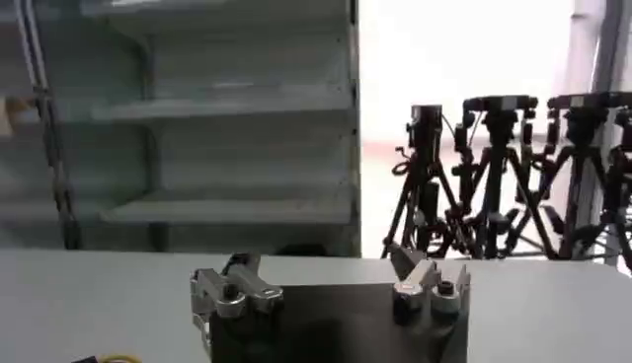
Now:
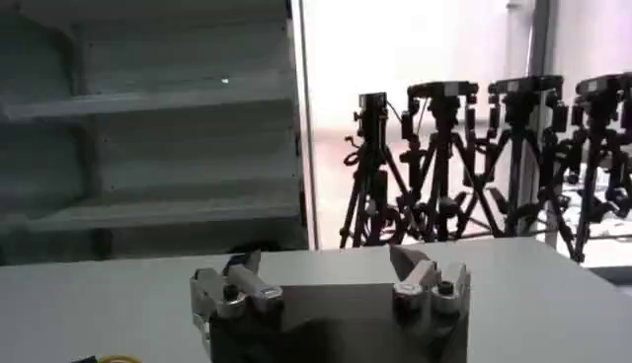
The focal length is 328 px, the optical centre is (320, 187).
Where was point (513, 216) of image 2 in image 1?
[570, 238]
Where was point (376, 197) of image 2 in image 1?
[425, 209]
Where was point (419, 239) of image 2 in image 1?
[465, 253]
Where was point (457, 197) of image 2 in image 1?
[509, 214]
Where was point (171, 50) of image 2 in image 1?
[232, 59]
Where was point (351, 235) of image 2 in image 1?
[394, 244]
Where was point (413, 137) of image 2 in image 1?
[466, 151]
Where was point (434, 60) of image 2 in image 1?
[490, 73]
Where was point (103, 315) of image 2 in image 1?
[187, 303]
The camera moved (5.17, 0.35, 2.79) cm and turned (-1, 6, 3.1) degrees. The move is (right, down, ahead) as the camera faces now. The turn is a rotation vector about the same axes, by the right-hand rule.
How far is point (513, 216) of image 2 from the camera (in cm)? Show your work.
In image 1: (570, 238)
Lens distortion: small
Without the rotation = (570, 238) rotated by (1, -6, -3.1) degrees = (521, 217)
Disparity in x = 521 - 513 = 8 px, too small to triangulate
Depth by eye ~ 117.9 cm
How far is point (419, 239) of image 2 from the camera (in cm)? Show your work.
In image 1: (465, 253)
Lens distortion: small
Without the rotation = (465, 253) rotated by (1, -6, -3.1) degrees = (428, 238)
Disparity in x = 428 - 419 = 9 px, too small to triangulate
Depth by eye ~ 124.8 cm
